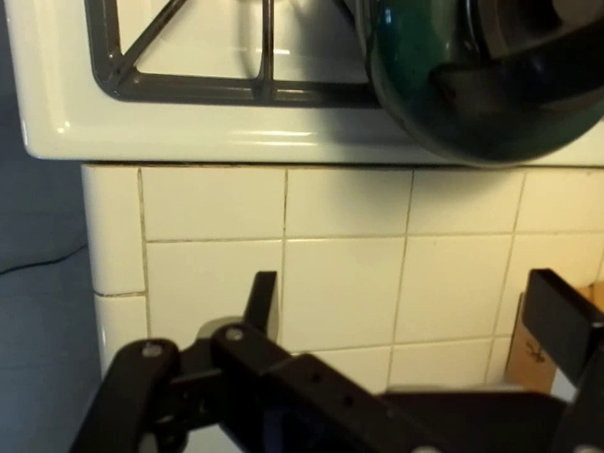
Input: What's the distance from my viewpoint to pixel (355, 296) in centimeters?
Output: 42.2 cm
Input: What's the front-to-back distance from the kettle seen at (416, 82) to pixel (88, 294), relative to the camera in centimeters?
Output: 106.2 cm
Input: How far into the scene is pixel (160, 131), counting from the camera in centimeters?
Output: 35.0 cm
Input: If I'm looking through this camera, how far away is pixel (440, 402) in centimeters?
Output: 9.2 cm
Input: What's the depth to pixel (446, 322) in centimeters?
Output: 45.0 cm
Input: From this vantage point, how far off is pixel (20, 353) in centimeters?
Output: 134.5 cm
